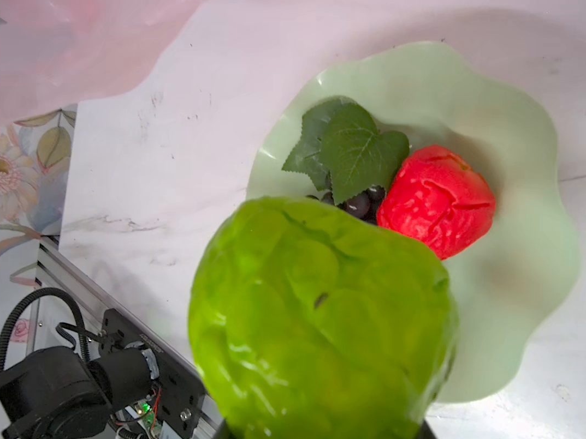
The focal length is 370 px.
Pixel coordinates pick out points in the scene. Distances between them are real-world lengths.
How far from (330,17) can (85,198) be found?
43.3 centimetres

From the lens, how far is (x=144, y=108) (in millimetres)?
478

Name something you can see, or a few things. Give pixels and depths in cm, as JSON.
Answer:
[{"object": "bumpy green fruit", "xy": [320, 342], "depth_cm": 7.1}, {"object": "red strawberry", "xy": [436, 199], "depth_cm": 21.4}]

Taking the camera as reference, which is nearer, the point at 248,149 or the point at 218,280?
the point at 218,280

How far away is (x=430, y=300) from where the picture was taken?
3.10 inches

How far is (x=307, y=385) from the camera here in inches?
2.73

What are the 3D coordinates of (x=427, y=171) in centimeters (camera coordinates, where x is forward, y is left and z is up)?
(21.7, -8.2, 2.7)

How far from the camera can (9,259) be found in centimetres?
62.3

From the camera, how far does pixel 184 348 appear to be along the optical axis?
44.8 centimetres

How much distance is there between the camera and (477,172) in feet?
0.780

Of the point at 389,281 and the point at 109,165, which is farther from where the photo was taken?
the point at 109,165

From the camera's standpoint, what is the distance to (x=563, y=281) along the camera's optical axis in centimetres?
18.4

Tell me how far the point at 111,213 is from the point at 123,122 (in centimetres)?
11.6

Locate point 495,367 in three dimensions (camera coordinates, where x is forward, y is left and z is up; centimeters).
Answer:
(20.2, -11.8, -8.0)

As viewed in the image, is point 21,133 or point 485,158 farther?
point 21,133

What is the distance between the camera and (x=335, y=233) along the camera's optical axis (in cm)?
8.3

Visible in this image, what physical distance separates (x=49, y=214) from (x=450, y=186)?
26.05 inches

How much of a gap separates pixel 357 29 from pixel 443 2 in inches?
2.78
